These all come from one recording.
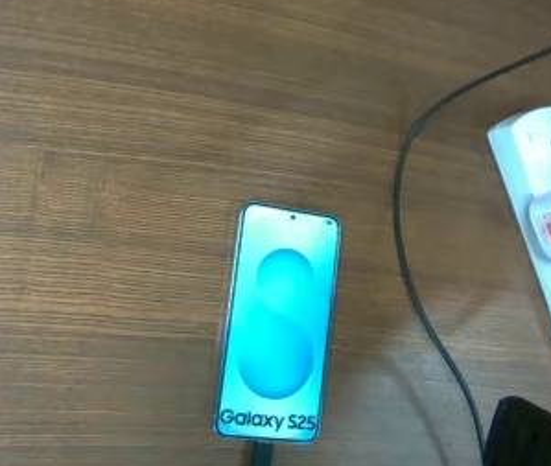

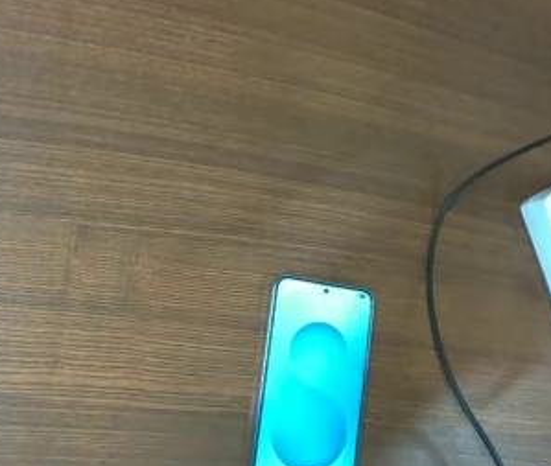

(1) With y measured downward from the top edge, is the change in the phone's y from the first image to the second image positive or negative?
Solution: Positive
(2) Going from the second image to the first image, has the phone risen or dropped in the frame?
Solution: Risen
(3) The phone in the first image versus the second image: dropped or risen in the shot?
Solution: Risen
